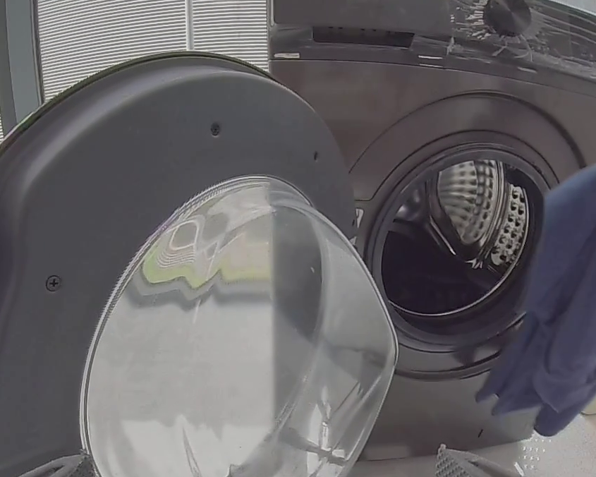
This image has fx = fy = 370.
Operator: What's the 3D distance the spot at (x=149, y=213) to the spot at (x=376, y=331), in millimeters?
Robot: 241 mm
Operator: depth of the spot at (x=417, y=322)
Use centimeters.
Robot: 61.1 cm
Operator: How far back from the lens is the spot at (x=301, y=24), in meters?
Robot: 0.389 m
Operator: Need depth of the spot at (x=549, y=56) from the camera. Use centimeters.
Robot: 41.3 cm
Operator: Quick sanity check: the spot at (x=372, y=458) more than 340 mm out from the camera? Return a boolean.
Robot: True
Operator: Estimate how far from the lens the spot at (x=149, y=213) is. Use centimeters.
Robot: 18.9 cm
